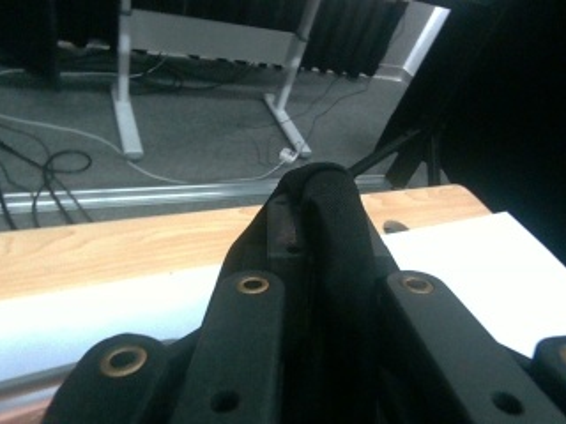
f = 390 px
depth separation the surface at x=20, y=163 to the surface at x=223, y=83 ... 0.76 meters
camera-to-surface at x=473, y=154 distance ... 1.46 meters
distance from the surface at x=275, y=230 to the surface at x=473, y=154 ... 1.56 meters
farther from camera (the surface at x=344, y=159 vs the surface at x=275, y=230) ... the surface at x=344, y=159
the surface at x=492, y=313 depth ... 0.49 meters
